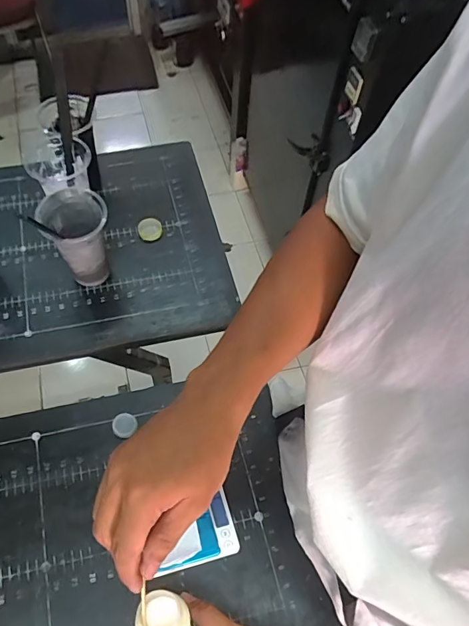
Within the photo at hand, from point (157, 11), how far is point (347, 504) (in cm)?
219.2

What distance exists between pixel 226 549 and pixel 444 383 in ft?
1.013

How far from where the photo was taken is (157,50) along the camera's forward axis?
7.166 ft

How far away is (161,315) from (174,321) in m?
0.022

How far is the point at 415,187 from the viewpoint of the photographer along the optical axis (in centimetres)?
30.4

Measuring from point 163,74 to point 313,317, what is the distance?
2100 mm

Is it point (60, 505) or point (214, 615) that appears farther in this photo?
point (60, 505)

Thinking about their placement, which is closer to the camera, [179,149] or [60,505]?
[60,505]

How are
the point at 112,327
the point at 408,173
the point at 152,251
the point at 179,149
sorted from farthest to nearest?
1. the point at 179,149
2. the point at 152,251
3. the point at 112,327
4. the point at 408,173

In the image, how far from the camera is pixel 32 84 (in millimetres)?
2294

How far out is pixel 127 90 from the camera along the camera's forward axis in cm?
216.4

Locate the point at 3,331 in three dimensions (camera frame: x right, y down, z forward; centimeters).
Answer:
(-32.7, 3.0, 60.0)

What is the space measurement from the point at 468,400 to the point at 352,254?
170 mm

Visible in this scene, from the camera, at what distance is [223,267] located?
2.250 ft

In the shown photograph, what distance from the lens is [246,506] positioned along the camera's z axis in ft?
1.590

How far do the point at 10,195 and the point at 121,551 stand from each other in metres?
0.679

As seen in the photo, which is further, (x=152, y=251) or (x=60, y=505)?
(x=152, y=251)

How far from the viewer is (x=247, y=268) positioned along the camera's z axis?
67.13 inches

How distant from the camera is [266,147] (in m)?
1.733

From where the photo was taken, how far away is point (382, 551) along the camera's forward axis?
1.004 ft

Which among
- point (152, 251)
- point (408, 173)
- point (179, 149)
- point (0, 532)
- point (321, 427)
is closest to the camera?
point (408, 173)

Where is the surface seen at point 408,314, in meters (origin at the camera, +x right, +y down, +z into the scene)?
(0.110, 0.005, 0.292)

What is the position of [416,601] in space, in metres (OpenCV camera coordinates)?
(0.126, 0.200, 0.276)
